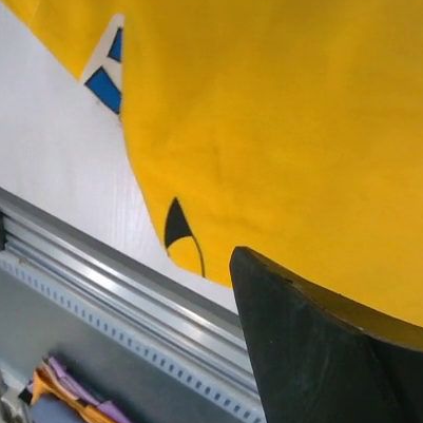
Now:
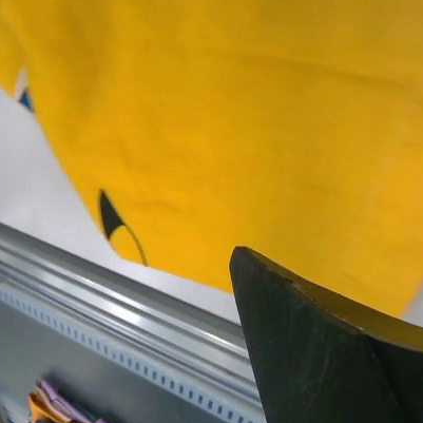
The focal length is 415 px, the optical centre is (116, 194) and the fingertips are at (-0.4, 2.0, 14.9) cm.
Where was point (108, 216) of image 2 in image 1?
[174, 225]
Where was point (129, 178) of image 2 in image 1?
[212, 192]
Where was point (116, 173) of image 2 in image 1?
[199, 185]
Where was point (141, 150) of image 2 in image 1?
[237, 166]
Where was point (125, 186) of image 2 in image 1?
[205, 198]
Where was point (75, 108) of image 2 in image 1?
[171, 112]
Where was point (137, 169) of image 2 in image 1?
[225, 184]
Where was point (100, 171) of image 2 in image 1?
[180, 180]
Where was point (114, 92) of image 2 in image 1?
[220, 100]
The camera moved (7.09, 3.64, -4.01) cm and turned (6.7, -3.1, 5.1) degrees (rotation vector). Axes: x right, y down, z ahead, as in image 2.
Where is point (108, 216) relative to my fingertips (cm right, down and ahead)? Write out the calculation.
Same point in image 1: (174, 225)
Lens distortion: small
With the camera's turn undone = (174, 225) rotated by (-6.7, 3.1, -5.1) degrees = (203, 268)
Shift in x = 203 - 108 = 95 px
Pixels from centre = 203 - 116 = 87 px
Depth = (focal length · move right - pixels from centre · move ahead) / shift = (415 · 7.09 - 87 · (-4.01)) / 95 = (2942.35 - (-348.87)) / 95 = 3291.22 / 95 = 34.6 cm
Right of the camera = (x - centre x) · depth / focal length = (108 - 116) · 34.6 / 415 = -0.7 cm
Down from the camera = (y - centre y) · depth / focal length = (216 - 194) · 34.6 / 415 = 1.8 cm
Offset = (right, down, depth) - fingertips = (-0.7, 1.8, 34.6) - (-0.4, 2.0, 14.9) = (-0.3, -0.2, 19.7) cm
Between the fingers? no
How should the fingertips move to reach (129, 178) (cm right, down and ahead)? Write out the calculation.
Same point in image 1: (212, 192)
Lens distortion: small
With the camera's turn undone = (212, 192) rotated by (-6.7, 3.1, -5.1) degrees = (238, 231)
Shift in x = 238 - 129 = 109 px
Pixels from centre = 238 - 116 = 122 px
Depth = (focal length · move right - pixels from centre · move ahead) / shift = (415 · 7.09 - 122 · (-4.01)) / 109 = (2942.35 - (-489.22)) / 109 = 3431.57 / 109 = 31.5 cm
Right of the camera = (x - centre x) · depth / focal length = (129 - 116) · 31.5 / 415 = 1.0 cm
Down from the camera = (y - centre y) · depth / focal length = (178 - 194) · 31.5 / 415 = -1.2 cm
Offset = (right, down, depth) - fingertips = (1.0, -1.2, 31.5) - (-0.4, 2.0, 14.9) = (1.4, -3.2, 16.6) cm
Between the fingers? no
